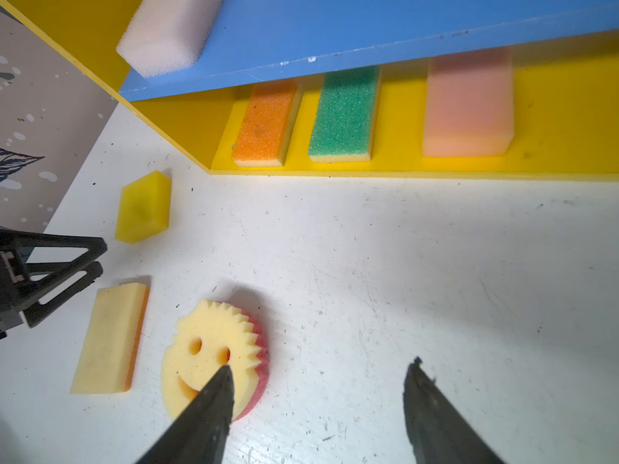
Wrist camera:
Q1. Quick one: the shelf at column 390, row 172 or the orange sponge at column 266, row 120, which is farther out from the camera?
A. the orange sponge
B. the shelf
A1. A

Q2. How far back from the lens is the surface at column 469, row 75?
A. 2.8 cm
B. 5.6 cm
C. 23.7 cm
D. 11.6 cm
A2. C

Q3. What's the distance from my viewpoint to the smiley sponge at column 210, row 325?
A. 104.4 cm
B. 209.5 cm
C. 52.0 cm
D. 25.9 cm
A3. D

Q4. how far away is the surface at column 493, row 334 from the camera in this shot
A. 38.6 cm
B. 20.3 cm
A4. B

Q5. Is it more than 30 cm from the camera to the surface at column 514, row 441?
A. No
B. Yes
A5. A

